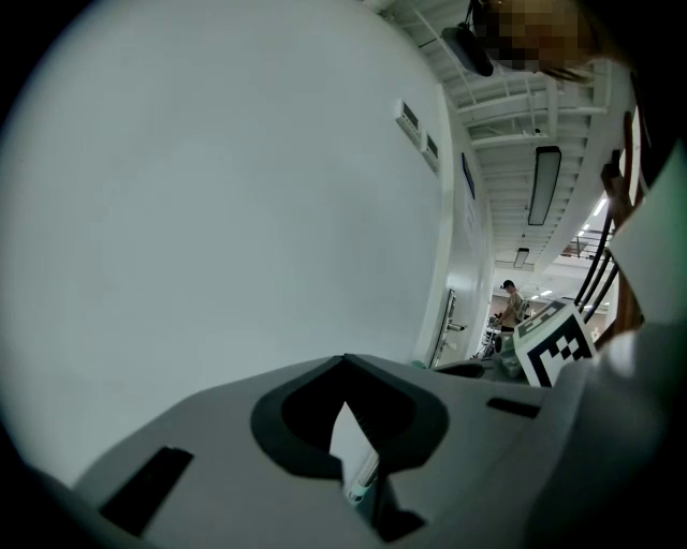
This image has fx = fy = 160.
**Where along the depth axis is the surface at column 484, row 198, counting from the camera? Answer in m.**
1.164

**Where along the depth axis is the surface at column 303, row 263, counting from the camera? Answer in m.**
0.168

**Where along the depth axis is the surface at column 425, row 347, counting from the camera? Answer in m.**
0.379

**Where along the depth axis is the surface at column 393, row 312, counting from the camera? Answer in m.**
0.288

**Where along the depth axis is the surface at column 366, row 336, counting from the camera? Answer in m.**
0.246

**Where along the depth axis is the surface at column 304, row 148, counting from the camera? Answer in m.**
0.151

